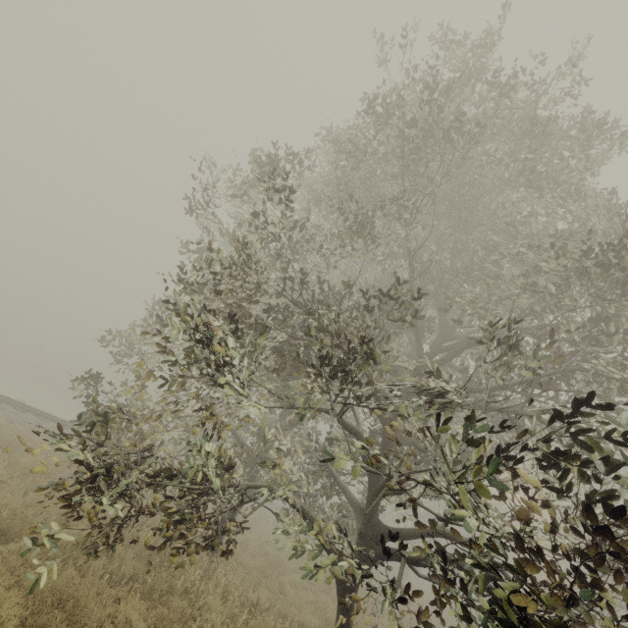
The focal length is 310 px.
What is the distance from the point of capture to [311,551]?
14.5 feet

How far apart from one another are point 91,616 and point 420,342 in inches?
320

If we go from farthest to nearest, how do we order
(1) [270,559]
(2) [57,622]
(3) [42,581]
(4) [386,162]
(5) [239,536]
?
(5) [239,536] > (1) [270,559] > (4) [386,162] > (2) [57,622] > (3) [42,581]

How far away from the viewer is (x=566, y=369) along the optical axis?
257 inches

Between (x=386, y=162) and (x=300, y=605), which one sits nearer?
(x=386, y=162)

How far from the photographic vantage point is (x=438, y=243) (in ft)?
33.4

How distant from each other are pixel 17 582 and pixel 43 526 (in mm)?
2231

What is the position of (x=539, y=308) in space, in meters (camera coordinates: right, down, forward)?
(4.87, -0.12, 6.79)

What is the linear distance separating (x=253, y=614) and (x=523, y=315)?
938 centimetres

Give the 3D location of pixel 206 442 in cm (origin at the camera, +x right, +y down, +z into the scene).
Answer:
(-155, 185, 454)

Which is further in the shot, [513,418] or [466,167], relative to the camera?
[466,167]

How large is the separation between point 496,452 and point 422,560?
11.1 ft

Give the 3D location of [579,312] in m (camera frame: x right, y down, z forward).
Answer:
(5.35, -0.03, 6.32)

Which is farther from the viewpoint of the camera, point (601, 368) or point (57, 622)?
point (601, 368)

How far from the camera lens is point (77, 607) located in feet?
15.3

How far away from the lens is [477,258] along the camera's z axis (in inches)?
402

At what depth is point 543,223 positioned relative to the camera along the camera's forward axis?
9.59 metres

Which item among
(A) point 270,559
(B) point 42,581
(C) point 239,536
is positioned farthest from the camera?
(C) point 239,536

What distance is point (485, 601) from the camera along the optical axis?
9.89 feet

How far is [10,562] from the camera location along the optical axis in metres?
4.70

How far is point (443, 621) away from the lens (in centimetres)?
513
